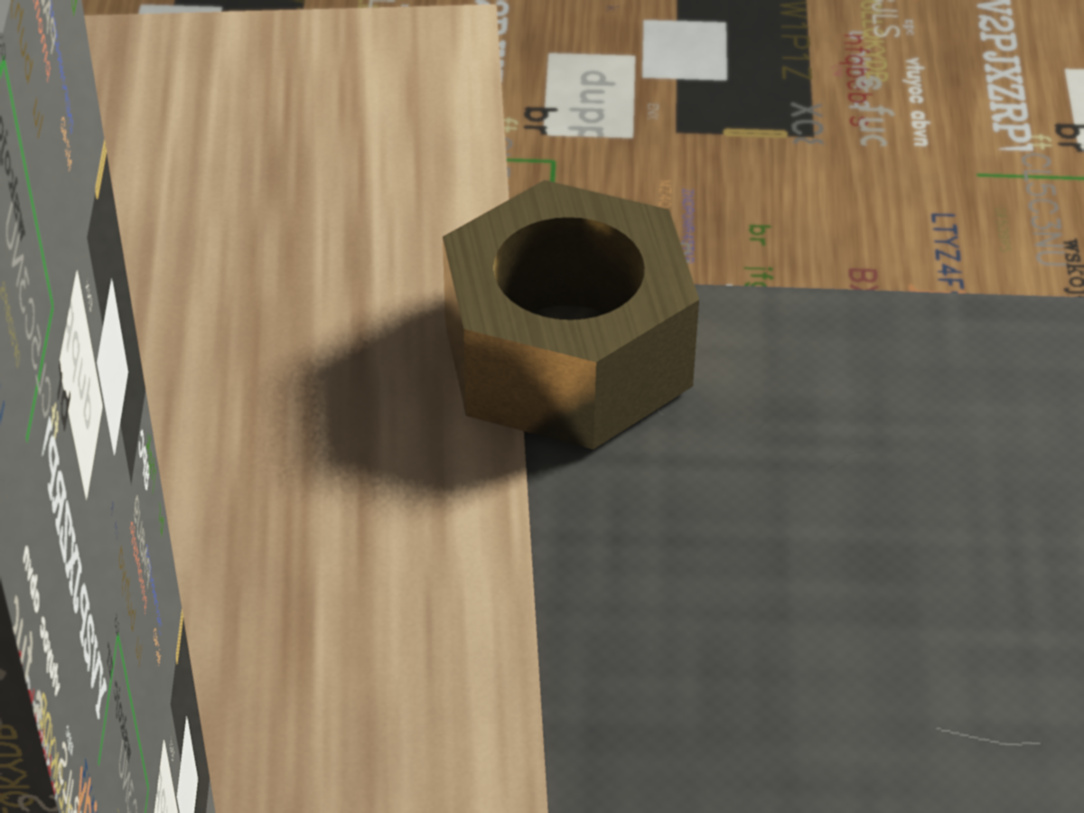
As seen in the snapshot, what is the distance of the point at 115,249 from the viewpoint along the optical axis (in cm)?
24.6

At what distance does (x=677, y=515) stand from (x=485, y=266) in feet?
0.169

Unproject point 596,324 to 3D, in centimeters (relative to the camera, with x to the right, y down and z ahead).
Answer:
(0.9, -1.3, 37.9)

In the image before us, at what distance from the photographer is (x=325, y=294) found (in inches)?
16.26

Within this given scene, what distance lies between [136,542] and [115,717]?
0.073 ft

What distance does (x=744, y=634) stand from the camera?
0.363m

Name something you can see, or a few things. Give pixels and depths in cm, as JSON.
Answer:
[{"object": "nut", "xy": [572, 267], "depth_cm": 40.5}]

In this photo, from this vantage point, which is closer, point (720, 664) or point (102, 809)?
point (102, 809)

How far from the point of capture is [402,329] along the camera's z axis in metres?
0.407

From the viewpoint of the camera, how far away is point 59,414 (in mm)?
216

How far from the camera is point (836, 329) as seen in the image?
0.409m

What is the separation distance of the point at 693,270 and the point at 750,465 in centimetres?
93.6

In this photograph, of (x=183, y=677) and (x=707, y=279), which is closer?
(x=183, y=677)

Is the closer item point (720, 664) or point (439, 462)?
point (720, 664)

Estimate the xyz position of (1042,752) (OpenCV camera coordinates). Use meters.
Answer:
(0.073, 0.051, 0.348)

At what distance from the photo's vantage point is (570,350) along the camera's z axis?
0.375m

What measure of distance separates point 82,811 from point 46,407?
0.139 ft

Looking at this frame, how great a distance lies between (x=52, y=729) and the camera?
8.40 inches
